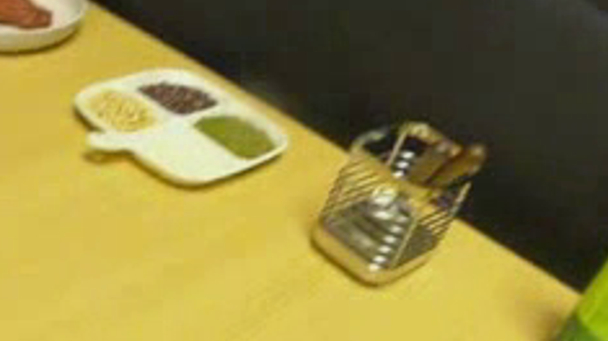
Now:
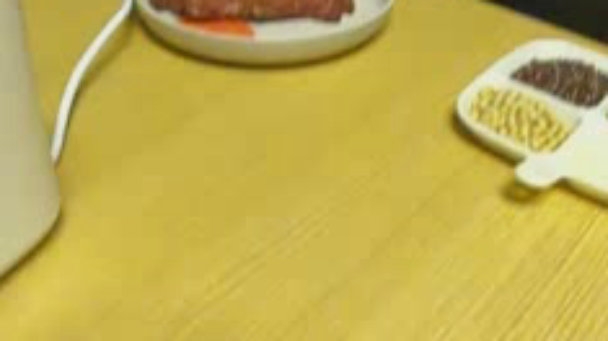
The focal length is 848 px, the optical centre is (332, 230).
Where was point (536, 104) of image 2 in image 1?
[139, 105]
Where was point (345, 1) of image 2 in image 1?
[43, 18]
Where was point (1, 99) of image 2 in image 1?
out of view
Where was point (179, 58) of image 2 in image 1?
out of view
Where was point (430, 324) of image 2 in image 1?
out of view
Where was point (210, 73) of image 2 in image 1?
out of view
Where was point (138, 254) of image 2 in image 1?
out of view
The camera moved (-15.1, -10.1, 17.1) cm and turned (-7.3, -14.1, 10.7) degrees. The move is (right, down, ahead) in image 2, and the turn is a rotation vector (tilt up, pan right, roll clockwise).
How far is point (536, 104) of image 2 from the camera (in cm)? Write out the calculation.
In image 1: (139, 105)
Lens distortion: too large to triangulate
Depth ≈ 53.1 cm
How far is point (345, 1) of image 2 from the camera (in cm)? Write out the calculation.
In image 1: (43, 18)
Lens distortion: too large to triangulate
Depth ≈ 62.8 cm
